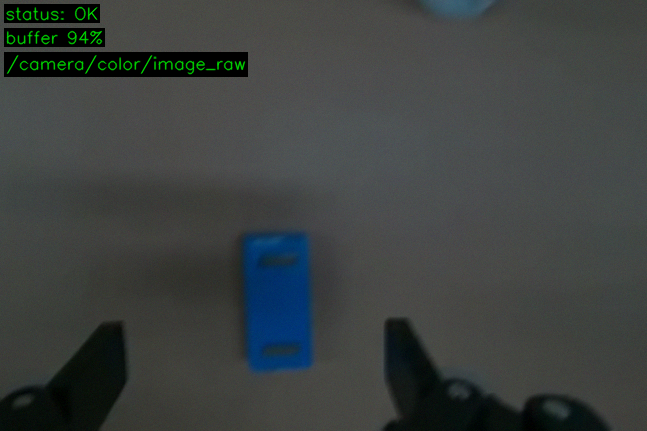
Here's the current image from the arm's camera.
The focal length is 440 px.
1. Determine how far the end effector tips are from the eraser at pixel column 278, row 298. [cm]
20.2 centimetres
